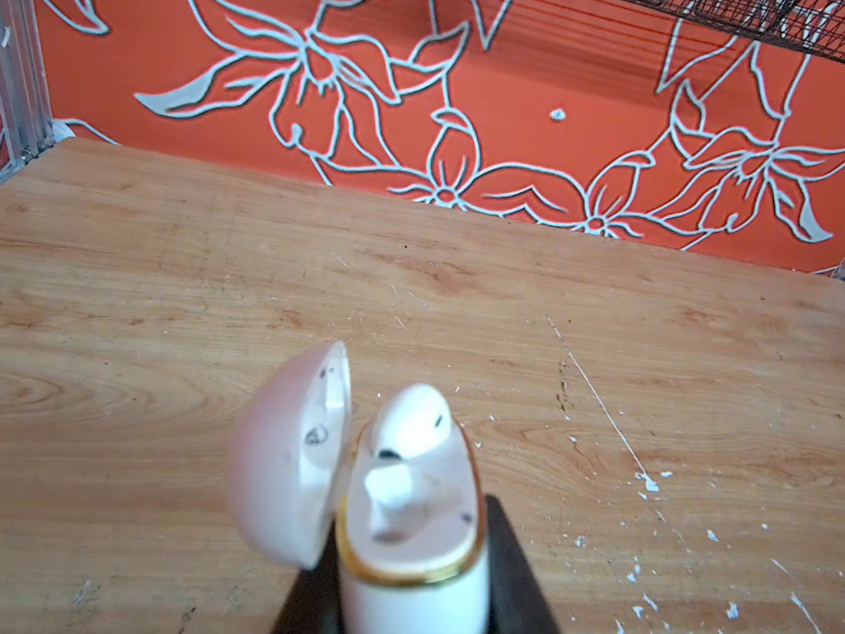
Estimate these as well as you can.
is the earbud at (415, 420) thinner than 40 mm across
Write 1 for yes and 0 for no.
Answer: 1
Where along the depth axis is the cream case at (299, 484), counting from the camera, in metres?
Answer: 0.070 m
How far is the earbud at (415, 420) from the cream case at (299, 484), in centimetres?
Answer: 2.3 cm
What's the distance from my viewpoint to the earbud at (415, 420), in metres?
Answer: 0.084 m
